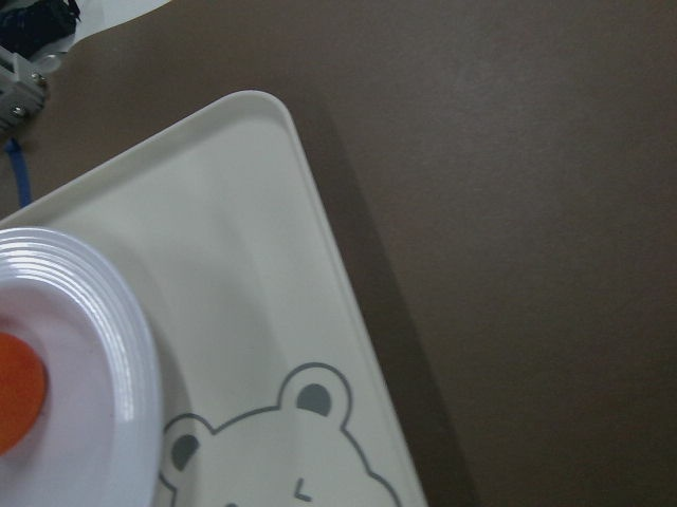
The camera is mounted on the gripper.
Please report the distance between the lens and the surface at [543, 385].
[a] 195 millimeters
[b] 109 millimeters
[a]
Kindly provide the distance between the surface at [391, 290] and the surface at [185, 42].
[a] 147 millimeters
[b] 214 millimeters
[b]
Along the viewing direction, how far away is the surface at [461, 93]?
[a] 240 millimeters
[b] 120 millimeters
[a]
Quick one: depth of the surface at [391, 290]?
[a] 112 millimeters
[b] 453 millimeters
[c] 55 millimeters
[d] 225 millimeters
[d]
